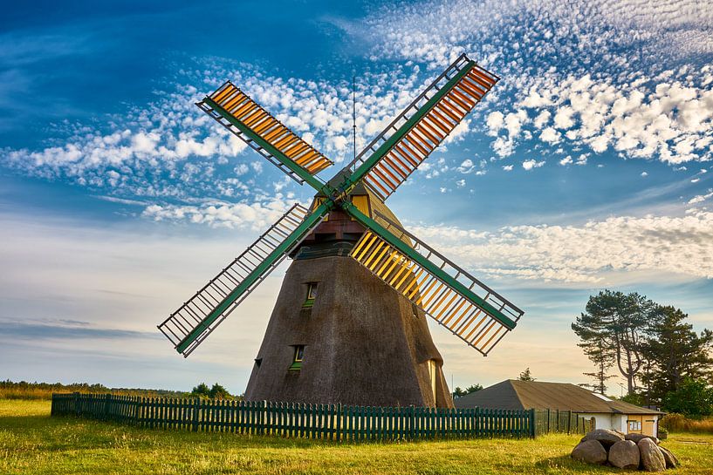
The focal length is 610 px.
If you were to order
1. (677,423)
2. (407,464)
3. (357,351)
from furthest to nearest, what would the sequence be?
(677,423)
(357,351)
(407,464)

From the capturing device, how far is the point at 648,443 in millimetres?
12539

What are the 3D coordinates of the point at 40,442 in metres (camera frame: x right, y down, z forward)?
(-7.02, 4.56, 13.48)

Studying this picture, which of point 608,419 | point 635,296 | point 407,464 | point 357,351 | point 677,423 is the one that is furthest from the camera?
point 635,296

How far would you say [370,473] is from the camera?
33.9 ft

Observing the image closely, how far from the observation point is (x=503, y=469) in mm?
11344

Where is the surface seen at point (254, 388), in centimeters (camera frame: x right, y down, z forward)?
(-283, 418, 1681)

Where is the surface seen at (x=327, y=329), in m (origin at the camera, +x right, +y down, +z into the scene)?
(-0.77, 2.43, 16.12)

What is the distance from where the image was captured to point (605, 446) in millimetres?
12891

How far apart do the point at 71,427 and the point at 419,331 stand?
32.5 feet

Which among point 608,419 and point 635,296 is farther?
point 635,296

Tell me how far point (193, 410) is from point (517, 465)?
28.6 ft

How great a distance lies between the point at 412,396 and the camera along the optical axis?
1588 centimetres

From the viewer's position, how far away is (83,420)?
1903 centimetres

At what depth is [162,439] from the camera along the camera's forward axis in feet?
46.6

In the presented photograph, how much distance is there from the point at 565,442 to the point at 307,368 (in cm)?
800

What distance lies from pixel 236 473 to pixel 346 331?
642 centimetres

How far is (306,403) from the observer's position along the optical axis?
51.1 feet

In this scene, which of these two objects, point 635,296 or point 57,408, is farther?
point 635,296

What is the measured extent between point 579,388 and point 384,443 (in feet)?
71.0

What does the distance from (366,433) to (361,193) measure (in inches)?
272

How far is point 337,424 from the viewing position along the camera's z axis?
1459 centimetres

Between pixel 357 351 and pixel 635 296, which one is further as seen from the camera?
pixel 635 296
